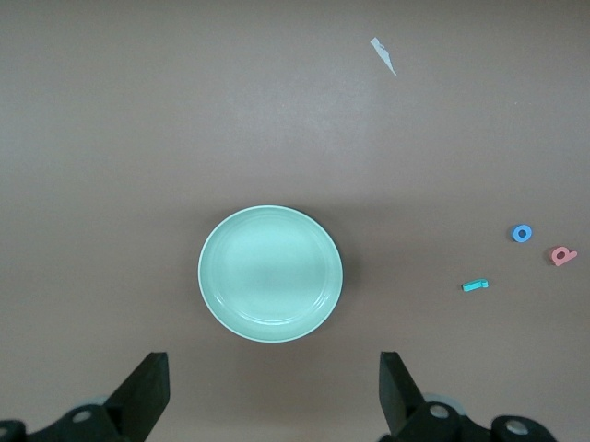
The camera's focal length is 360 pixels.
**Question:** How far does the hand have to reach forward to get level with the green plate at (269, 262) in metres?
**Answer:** 0.345

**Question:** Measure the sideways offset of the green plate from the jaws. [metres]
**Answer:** 0.030 to the left

